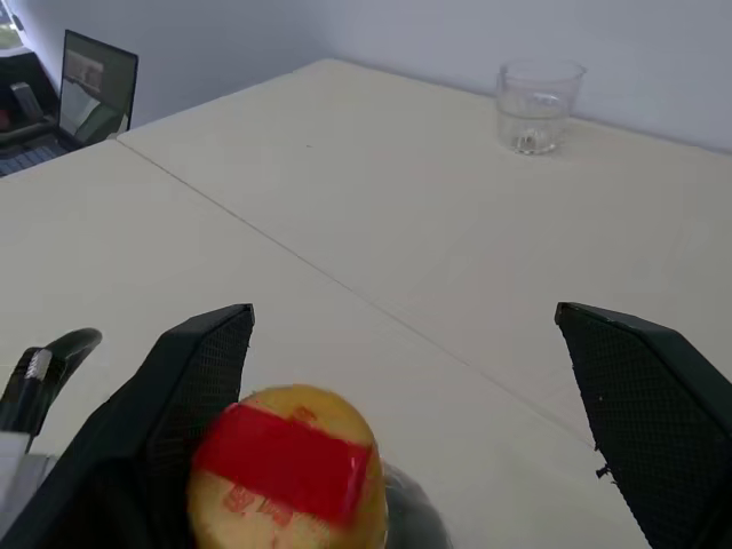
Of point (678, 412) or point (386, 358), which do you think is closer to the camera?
point (678, 412)

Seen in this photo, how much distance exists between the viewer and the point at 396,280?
34.6 cm

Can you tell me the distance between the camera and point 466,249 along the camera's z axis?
14.49 inches

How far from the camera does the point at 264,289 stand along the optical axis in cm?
34.7

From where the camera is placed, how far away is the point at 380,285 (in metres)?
0.344

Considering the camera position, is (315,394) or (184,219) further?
(184,219)

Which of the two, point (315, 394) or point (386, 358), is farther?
point (386, 358)

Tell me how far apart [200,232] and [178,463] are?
375 millimetres

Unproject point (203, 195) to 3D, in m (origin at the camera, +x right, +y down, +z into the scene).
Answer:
(-0.162, -0.083, 0.465)

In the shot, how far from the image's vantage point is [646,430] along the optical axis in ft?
0.234

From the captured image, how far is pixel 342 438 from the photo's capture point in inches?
2.77

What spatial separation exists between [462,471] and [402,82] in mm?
583

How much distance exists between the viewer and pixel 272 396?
0.254 feet

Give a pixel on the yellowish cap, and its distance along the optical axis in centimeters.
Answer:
[285, 469], 6.6 centimeters

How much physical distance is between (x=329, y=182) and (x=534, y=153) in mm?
222

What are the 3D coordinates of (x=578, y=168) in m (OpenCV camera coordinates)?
(0.221, -0.108, 0.456)

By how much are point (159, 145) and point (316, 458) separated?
0.580m

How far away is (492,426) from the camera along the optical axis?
0.251m
